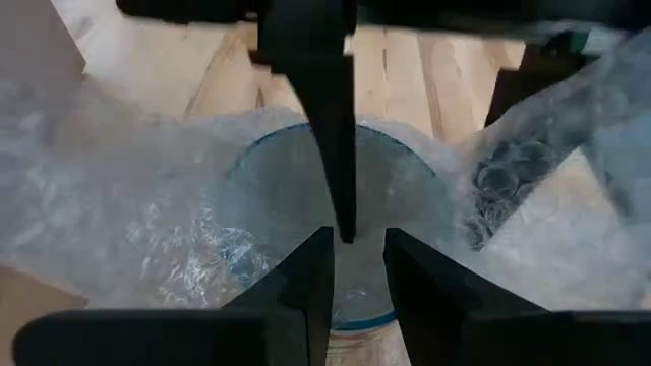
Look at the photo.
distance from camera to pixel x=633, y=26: 8.6 centimetres
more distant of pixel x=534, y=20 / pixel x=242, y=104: pixel x=242, y=104
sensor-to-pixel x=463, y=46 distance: 38.2 centimetres
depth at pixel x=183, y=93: 27.3 centimetres
